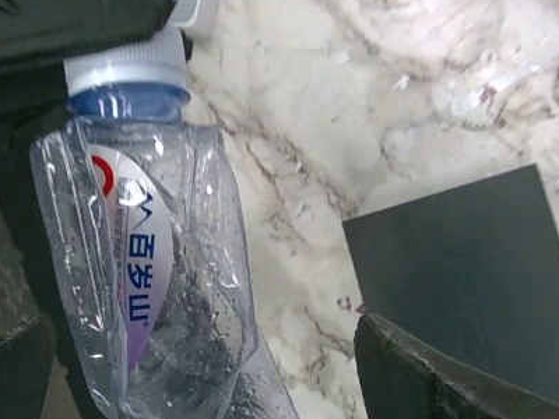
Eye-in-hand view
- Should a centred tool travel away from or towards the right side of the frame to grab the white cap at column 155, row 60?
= away from
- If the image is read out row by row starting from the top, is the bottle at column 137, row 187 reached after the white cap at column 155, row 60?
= yes
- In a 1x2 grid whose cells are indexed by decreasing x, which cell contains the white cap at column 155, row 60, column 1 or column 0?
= column 1
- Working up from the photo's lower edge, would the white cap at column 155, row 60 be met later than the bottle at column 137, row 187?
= yes
